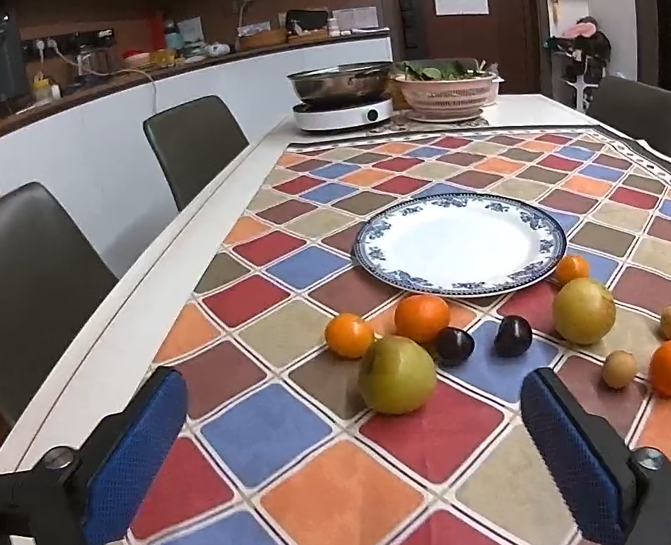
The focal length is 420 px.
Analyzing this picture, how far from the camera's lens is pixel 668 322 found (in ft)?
0.83

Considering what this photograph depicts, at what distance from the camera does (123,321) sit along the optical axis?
415 millimetres

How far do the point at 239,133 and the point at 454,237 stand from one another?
0.93 m

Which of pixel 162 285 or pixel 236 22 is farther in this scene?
pixel 236 22

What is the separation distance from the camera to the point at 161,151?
91.5 cm

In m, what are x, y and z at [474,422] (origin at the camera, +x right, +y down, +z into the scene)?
(0.085, 0.094, 0.241)

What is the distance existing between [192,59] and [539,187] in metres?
2.33

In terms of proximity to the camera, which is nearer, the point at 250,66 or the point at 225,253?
the point at 225,253

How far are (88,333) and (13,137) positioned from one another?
2.373ft

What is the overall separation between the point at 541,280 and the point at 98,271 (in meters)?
0.85

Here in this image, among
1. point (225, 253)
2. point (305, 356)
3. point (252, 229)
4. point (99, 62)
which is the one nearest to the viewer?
point (305, 356)

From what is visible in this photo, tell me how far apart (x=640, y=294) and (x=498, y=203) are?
0.23 metres

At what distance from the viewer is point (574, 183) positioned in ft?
1.88

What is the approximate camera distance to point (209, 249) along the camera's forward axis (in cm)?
55.1

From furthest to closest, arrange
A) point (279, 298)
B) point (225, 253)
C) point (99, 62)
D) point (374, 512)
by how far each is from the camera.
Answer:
point (99, 62), point (225, 253), point (279, 298), point (374, 512)

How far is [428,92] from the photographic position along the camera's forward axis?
870mm

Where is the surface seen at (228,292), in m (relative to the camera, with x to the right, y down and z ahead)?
(-0.114, 0.022, 0.438)

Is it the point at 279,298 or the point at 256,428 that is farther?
the point at 279,298

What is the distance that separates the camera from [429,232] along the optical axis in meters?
0.48

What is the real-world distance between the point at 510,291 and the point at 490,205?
0.584 feet

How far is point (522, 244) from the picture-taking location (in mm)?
423

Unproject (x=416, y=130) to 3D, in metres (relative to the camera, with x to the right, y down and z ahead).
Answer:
(0.200, -0.352, 0.990)

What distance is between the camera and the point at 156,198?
138.6cm
